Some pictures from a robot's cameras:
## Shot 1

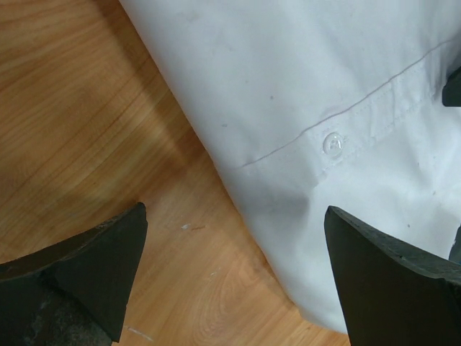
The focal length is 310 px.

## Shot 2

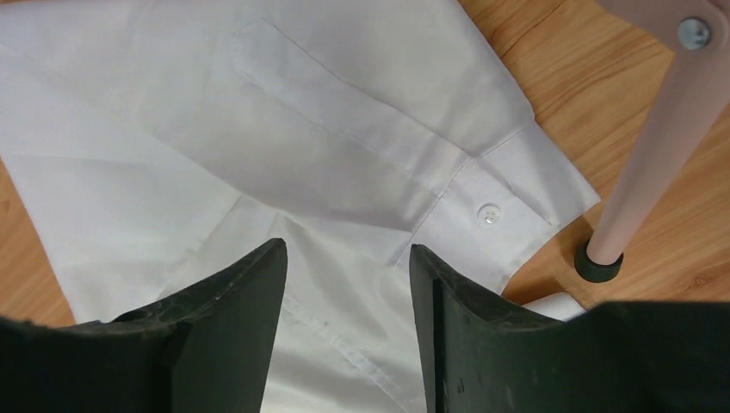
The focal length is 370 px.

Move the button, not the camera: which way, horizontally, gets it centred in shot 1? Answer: left
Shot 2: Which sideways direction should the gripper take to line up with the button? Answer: right
